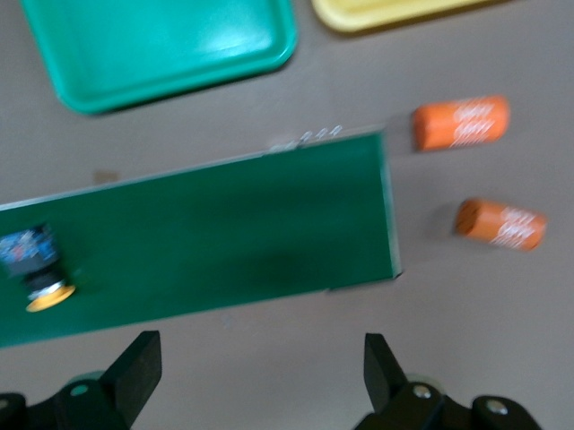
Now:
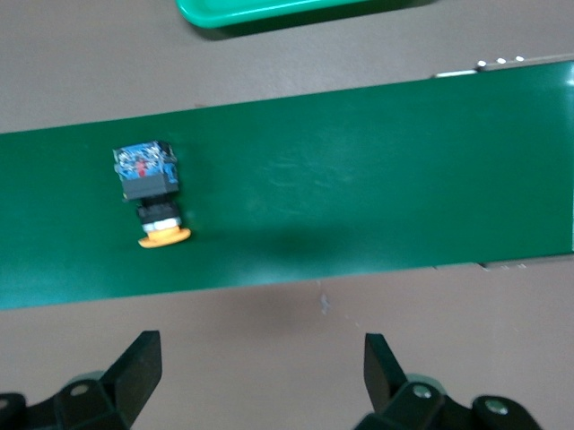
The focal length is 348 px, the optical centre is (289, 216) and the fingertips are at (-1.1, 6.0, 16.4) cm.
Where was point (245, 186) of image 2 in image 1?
[114, 249]
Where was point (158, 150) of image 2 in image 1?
[31, 235]
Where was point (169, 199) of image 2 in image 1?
[52, 268]
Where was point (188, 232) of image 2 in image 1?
[73, 289]
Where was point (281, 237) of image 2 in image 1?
[150, 285]
